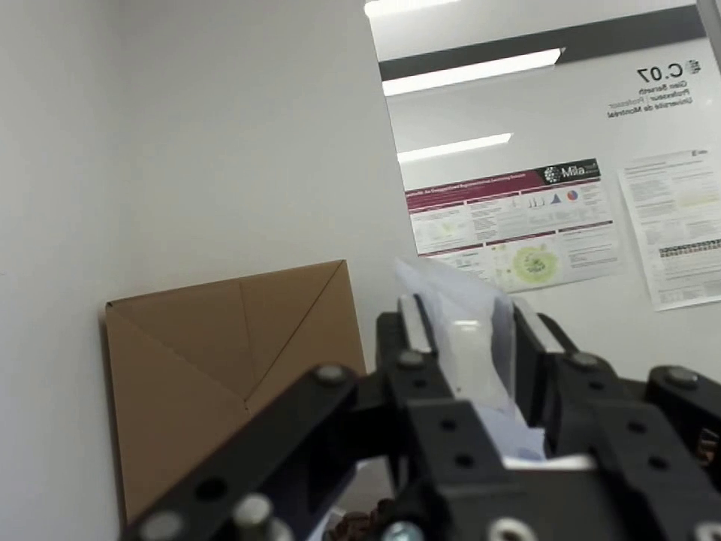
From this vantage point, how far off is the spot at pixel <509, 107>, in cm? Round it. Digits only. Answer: 239
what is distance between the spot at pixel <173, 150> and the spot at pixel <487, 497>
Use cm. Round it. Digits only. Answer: 136
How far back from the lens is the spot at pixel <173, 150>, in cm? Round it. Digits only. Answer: 132
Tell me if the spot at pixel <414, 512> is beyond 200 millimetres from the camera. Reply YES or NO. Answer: NO
